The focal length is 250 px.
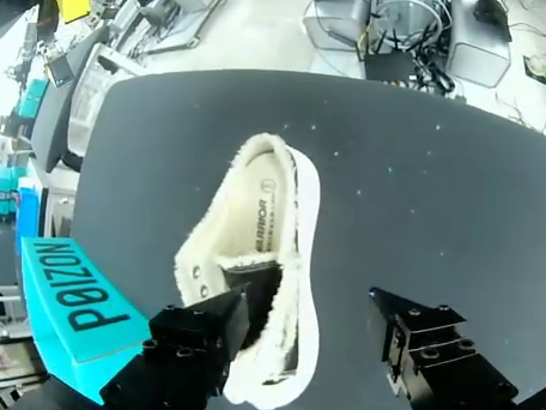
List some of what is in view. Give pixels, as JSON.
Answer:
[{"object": "shoe", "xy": [258, 255]}, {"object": "shoebox", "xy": [78, 305]}]

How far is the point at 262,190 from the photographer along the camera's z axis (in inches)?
9.17

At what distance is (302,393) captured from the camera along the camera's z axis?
0.740ft

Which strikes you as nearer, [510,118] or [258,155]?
[258,155]

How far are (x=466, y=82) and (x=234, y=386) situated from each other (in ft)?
3.674

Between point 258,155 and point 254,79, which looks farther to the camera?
point 254,79

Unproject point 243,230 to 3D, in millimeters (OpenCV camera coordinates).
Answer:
(-27, 23, 228)

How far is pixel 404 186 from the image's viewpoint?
205 millimetres

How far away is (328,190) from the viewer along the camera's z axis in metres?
0.235

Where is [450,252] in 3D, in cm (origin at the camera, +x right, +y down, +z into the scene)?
(15.5, 4.3, 18.1)

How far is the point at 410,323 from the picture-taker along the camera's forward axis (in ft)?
0.243

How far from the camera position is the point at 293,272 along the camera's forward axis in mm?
158

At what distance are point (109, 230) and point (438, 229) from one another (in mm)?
494

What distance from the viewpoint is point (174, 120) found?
0.341 meters

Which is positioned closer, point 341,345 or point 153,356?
point 153,356

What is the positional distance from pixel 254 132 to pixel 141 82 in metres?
0.321

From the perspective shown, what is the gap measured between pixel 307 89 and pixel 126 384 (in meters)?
0.283

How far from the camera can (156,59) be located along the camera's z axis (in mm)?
1626
